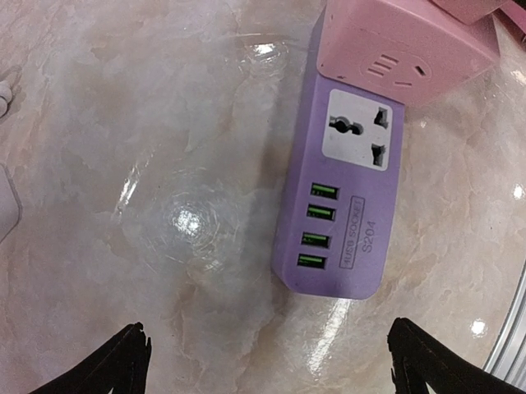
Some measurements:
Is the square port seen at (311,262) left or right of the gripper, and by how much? Compared with the fingertips, the square port seen at (311,262) sits off to the side by 2.0 cm to the right.
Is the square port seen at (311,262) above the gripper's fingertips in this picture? Yes.
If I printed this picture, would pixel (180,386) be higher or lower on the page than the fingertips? Pixel (180,386) is lower in the picture.
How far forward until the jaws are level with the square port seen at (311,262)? In the gripper's forward direction, the gap from the tips to the square port seen at (311,262) measures 3.7 cm.
